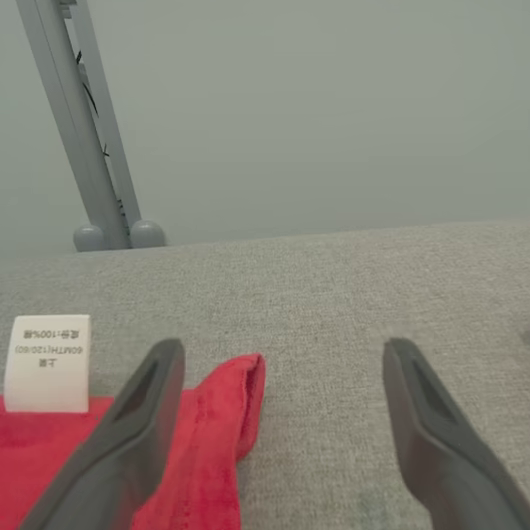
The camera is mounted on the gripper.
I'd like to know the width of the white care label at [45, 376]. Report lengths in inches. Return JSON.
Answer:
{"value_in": 1.0}
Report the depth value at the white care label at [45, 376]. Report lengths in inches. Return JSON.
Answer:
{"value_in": 6.0}
